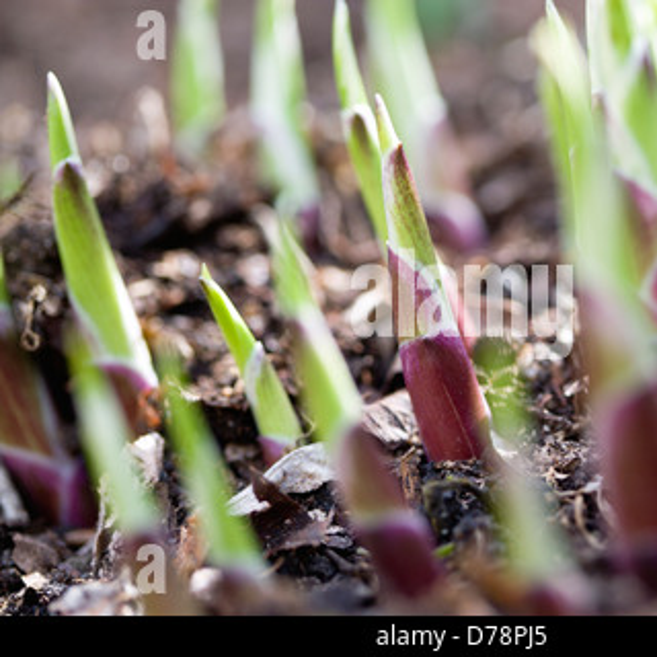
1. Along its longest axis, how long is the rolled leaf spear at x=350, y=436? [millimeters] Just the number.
70
